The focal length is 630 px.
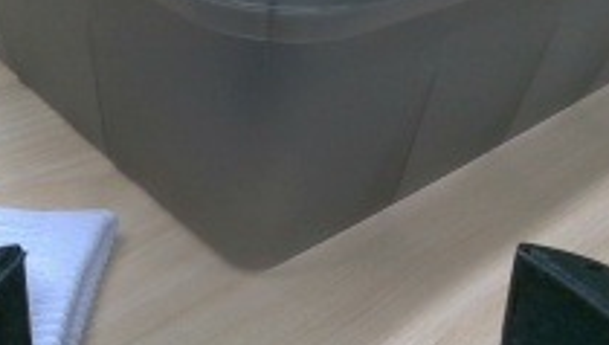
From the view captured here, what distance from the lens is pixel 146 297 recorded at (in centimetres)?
16.0

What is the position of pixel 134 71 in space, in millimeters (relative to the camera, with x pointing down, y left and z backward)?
(-27, 45, -164)

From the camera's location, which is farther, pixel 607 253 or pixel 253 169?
pixel 607 253

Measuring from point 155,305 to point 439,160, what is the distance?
102 mm

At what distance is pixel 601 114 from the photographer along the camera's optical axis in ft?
0.89

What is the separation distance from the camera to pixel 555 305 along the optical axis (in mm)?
87

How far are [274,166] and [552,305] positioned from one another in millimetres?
76

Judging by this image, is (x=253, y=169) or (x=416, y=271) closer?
(x=253, y=169)

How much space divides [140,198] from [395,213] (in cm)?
8.0

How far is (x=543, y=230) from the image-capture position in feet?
0.68

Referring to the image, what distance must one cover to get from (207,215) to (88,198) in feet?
0.15

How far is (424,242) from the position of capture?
19.5 cm

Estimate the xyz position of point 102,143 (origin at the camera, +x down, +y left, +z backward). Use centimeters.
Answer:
(-1.0, 6.6, -20.1)

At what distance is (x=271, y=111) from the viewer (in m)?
0.14

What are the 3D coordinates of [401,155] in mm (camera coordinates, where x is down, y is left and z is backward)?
(-4, -27, -186)

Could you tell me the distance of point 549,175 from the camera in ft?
0.76

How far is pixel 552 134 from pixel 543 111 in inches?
0.41

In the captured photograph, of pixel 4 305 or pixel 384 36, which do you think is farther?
pixel 384 36

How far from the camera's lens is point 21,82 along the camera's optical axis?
9.33 inches

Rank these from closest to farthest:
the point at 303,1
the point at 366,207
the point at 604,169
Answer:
the point at 303,1 < the point at 366,207 < the point at 604,169

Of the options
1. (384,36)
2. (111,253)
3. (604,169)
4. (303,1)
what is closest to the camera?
(303,1)

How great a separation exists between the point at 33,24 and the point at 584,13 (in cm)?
17.6

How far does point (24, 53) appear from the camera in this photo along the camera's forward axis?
221 mm
